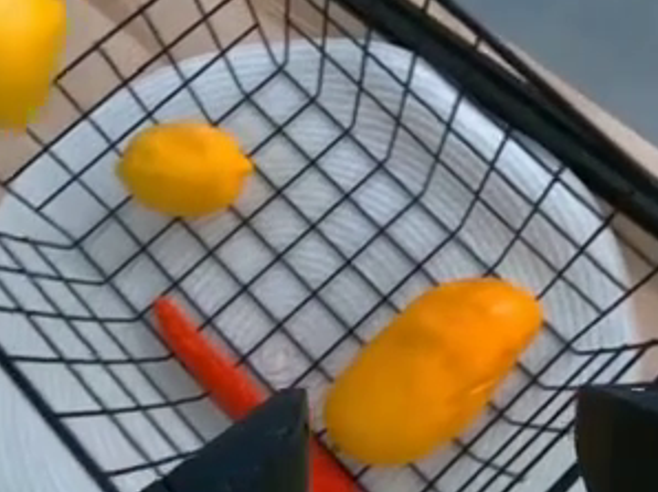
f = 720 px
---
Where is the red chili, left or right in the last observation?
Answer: left
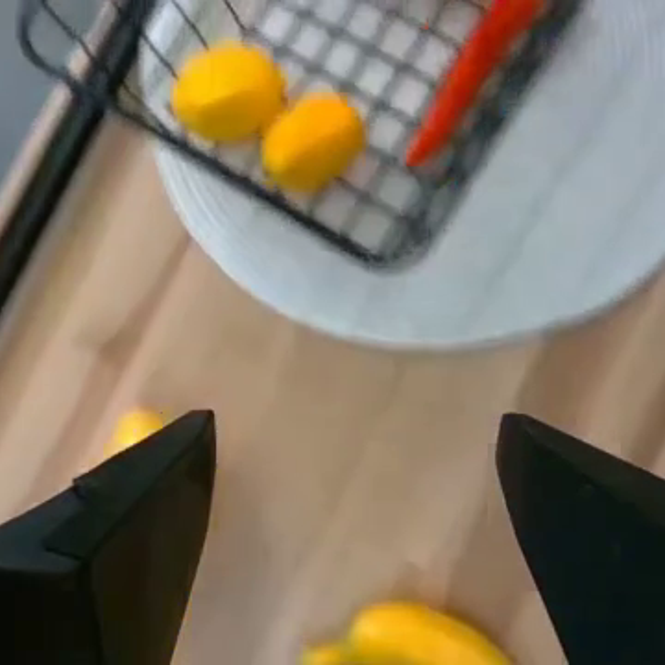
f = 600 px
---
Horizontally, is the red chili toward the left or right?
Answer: right
